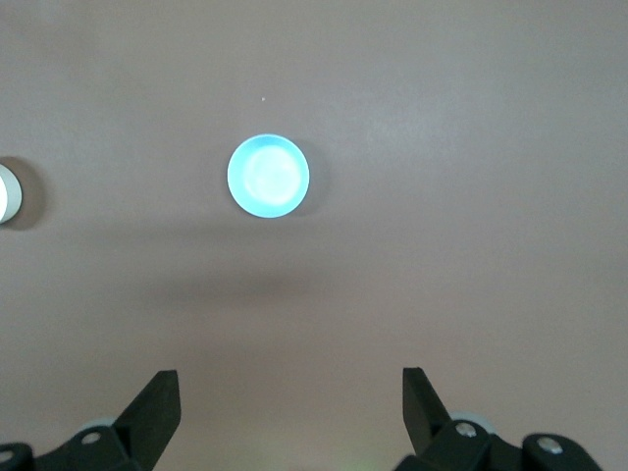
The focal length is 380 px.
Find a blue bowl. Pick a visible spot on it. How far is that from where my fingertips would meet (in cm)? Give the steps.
Where the fingertips would meet: at (291, 375), depth ≈ 16.4 cm
Blue bowl: at (267, 176), depth ≈ 59.2 cm
Ahead = object depth - fingertip depth = 59.2 - 16.4 = 42.8 cm
Right of the fingertips ≈ -6.6 cm
Down from the fingertips ≈ -15.5 cm
Straight-line distance = sqrt(ahead^2 + right^2 + down^2) = sqrt(42.8^2 + (-6.6)^2 + (-15.5)^2) = 46.0 cm
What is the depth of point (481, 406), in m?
0.65
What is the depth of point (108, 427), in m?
0.11
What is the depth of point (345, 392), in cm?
65.6
